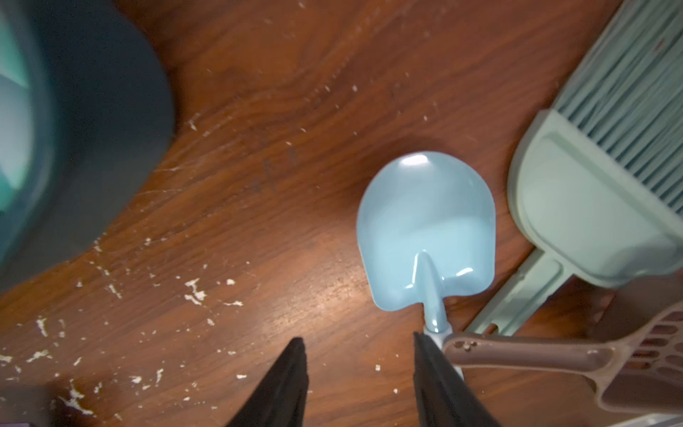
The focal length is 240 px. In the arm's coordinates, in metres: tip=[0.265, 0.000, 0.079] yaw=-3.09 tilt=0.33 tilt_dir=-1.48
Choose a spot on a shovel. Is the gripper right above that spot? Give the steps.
Shovel: pixel (425, 227)
Where the gripper would land: (347, 283)
Error right in the picture ≈ 0.046 m
Error up in the picture ≈ 0.037 m
Picture right, in the arm's axes = (cos(yaw), sin(yaw)) = (cos(-3.09), sin(-3.09)) = (-0.999, -0.052)
Picture up, in the arm's axes = (-sin(yaw), cos(yaw)) = (0.052, -0.999)
Move = error right × picture right + error up × picture up = 0.046 × (-0.999, -0.052) + 0.037 × (0.052, -0.999) = (-0.044, -0.039) m
New position = tip + move = (0.265, 0.000) + (-0.044, -0.039) = (0.221, -0.039) m
Distance to move = √((-0.044)² + (-0.039)²) = 0.059 m
Lined up (within 0.02 m)? 0.059 ≥ 0.02, so no
